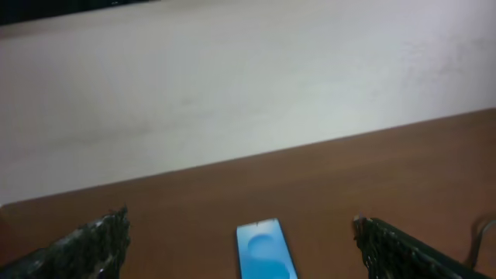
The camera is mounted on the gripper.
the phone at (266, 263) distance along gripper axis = 18 cm
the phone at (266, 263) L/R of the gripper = Right
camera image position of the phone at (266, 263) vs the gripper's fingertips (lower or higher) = Lower
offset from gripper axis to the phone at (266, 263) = Right: 3 cm; down: 25 cm
